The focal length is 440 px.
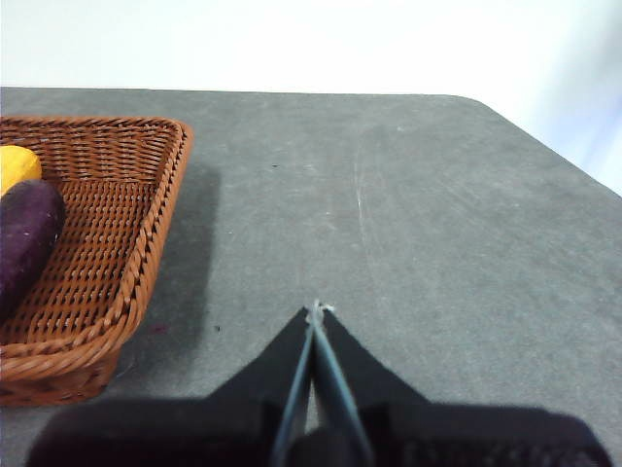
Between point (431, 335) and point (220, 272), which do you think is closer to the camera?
point (431, 335)

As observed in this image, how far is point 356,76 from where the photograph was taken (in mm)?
720

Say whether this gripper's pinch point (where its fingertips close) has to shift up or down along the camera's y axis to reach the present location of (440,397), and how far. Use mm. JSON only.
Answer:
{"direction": "down", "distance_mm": 70}

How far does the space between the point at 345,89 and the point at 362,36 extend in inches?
3.31

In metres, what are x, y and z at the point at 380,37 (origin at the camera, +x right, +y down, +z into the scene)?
(0.096, -0.304, 0.687)

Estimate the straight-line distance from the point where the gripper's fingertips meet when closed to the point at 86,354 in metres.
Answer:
0.115

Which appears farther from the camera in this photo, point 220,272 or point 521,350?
point 220,272

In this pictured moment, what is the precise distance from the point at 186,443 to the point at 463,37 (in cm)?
77.6

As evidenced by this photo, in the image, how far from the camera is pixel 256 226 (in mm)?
392

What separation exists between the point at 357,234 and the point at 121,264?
192 millimetres

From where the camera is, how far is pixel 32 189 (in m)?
0.311

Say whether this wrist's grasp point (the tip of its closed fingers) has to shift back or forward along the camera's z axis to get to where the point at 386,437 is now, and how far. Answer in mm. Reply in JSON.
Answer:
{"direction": "back", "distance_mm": 77}

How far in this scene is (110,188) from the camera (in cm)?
40.2

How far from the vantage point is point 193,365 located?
10.32 inches

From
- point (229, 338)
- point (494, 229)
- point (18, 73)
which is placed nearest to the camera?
point (229, 338)

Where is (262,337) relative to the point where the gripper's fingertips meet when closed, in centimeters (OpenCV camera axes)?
(-3.6, 4.2, 15.1)

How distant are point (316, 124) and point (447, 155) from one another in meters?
0.188

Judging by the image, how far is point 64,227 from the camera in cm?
34.8

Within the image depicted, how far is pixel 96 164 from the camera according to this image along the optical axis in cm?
40.3

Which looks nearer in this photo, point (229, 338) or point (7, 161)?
point (229, 338)

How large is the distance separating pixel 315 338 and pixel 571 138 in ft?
2.983

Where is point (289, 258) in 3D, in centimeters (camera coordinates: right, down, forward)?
(-2.4, 2.1, 35.6)

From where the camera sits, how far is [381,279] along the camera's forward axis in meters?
0.341

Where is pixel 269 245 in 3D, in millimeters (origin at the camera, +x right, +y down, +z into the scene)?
(-41, 11, 369)

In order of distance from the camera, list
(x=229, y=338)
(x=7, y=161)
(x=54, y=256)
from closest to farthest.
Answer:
(x=229, y=338) → (x=54, y=256) → (x=7, y=161)

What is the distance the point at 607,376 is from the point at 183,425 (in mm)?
308

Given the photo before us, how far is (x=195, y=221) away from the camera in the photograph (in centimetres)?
39.1
